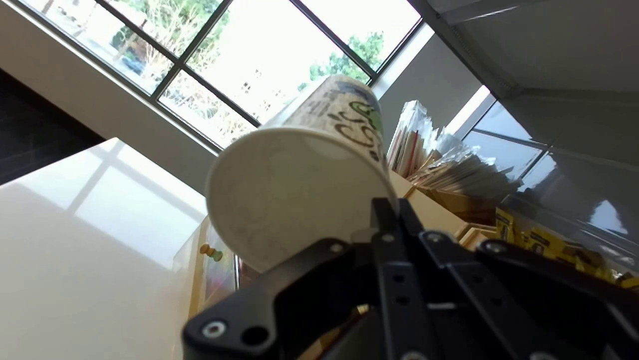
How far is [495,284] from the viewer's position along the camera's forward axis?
0.095 metres

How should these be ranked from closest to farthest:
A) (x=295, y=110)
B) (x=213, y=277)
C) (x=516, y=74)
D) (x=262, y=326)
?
1. (x=262, y=326)
2. (x=295, y=110)
3. (x=213, y=277)
4. (x=516, y=74)

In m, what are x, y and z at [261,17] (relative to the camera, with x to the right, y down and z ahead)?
(-0.424, -1.141, 2.547)

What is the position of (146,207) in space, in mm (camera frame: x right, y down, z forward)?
(-292, 44, 606)

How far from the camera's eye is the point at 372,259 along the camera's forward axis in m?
0.116

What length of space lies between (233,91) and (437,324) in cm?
279.1

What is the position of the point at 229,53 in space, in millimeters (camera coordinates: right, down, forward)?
(-659, -909, 2599)

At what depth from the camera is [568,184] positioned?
0.567 meters

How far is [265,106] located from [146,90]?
0.835 metres

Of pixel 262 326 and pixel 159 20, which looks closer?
pixel 262 326

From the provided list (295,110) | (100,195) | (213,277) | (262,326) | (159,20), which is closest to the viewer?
(262,326)

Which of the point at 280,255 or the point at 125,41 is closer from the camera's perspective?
the point at 280,255

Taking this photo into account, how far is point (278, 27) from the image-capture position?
2.588 meters

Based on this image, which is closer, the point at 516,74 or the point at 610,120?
the point at 610,120

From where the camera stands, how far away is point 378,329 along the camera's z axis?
3.22 inches

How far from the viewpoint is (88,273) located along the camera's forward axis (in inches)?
15.75

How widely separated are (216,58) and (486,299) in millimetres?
2779

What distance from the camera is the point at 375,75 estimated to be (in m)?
2.786

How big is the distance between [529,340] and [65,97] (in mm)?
2962

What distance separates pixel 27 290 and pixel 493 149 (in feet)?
2.565

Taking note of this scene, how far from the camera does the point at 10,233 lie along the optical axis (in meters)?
0.370

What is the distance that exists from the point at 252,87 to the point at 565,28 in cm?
237.4

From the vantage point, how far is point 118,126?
8.251 feet
